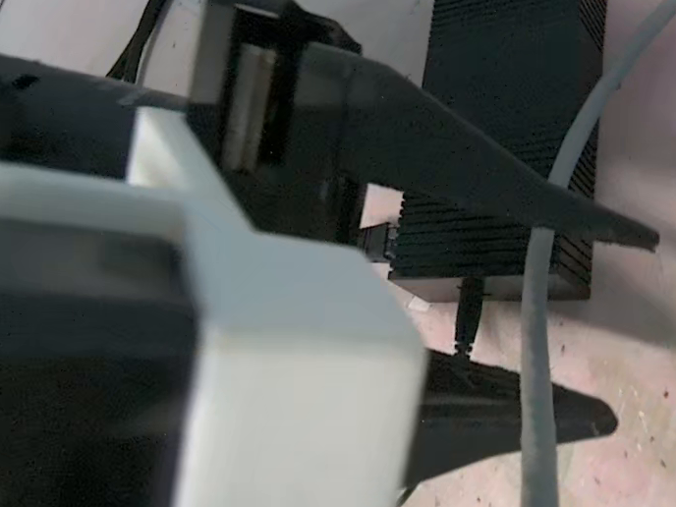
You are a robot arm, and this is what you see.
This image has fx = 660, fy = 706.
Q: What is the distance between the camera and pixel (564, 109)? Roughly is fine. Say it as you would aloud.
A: twenty-one centimetres
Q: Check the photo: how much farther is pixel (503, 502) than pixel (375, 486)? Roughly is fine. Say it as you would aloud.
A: fifteen centimetres
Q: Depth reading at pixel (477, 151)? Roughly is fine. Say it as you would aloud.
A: twelve centimetres
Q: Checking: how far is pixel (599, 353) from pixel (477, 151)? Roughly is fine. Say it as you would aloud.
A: eleven centimetres
